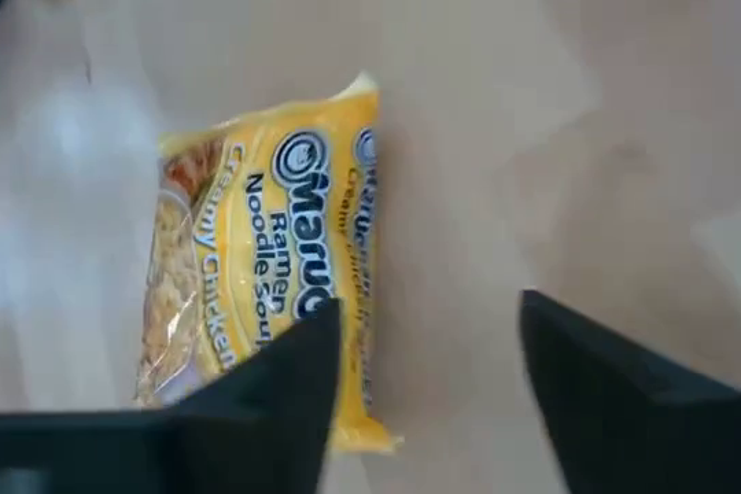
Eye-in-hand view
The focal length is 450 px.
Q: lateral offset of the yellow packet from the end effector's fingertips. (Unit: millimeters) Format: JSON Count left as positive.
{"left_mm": 51}
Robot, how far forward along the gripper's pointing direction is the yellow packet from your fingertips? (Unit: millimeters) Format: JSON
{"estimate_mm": 47}
